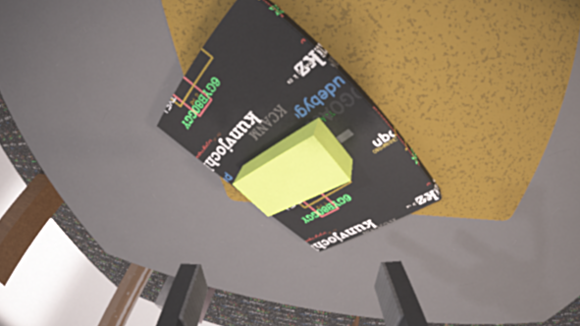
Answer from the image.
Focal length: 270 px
Sideways move to line up with the spot at pixel (438, 301), please. A rough figure will do.
9 in right, approximately.
fingertips to the book, forward component along the tool axis only? A rough figure will do.
4 in more.
For alignment with the spot at pixel (340, 89), would you move the gripper left or right?
Confirmed: right.
